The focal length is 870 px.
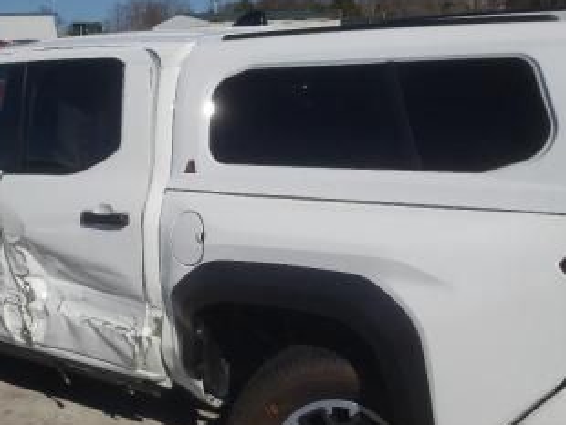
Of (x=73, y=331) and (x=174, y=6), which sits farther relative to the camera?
(x=174, y=6)

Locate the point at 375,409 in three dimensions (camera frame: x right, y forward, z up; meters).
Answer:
(0.32, 3.01, -0.69)

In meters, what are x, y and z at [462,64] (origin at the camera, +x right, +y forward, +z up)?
(0.56, 2.82, 0.46)

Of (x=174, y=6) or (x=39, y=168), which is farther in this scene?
(x=174, y=6)

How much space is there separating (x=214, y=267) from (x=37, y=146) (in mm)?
1267

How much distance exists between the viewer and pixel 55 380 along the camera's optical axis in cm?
505

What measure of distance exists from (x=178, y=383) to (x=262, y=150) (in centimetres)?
109

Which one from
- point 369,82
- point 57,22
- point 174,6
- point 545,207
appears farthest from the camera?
point 57,22

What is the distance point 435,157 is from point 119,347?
5.47 feet

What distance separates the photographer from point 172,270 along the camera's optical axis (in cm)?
339

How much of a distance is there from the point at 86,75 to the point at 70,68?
129 millimetres

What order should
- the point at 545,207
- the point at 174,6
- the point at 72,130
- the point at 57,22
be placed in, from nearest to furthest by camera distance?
the point at 545,207
the point at 72,130
the point at 174,6
the point at 57,22

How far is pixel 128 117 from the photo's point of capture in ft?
11.8

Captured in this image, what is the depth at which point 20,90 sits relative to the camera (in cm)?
410

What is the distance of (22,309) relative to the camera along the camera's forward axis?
160 inches

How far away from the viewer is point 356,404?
3.03 metres

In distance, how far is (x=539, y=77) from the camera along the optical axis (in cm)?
264

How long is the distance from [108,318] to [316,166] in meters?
1.26

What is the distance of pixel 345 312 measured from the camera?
9.39ft

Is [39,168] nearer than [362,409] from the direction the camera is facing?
No

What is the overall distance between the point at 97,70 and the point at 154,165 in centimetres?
60

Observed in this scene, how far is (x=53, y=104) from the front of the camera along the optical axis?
397 centimetres

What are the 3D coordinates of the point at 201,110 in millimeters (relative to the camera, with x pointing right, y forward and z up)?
(-318, 3421, 393)
